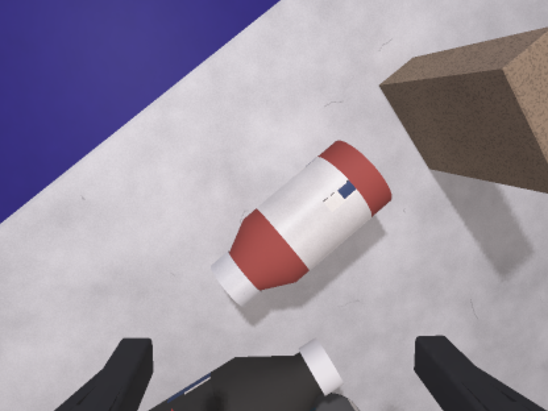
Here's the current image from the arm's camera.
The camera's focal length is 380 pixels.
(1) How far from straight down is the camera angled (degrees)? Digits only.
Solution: 21
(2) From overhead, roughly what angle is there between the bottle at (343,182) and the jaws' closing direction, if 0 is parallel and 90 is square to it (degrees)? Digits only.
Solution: 38
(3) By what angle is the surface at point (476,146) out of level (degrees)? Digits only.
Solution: 90
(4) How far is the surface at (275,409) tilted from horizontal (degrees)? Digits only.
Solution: 38
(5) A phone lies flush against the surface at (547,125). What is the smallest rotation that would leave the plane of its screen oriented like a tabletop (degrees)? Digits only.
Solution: 0
